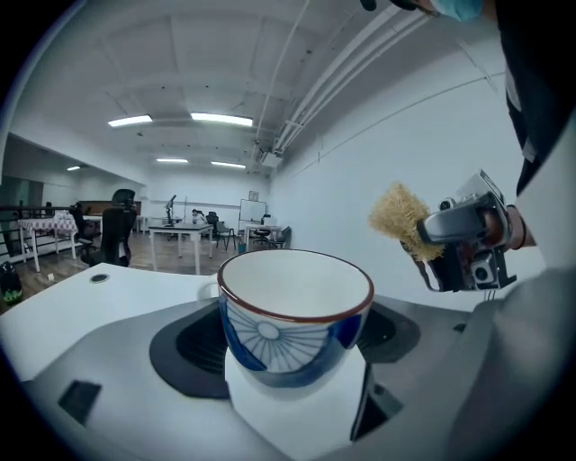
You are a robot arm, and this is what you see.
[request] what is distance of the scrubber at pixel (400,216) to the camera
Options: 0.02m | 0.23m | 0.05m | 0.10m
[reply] 0.10m
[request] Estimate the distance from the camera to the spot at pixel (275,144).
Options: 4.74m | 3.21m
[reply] 3.21m
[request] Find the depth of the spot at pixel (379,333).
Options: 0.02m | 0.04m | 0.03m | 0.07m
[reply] 0.07m
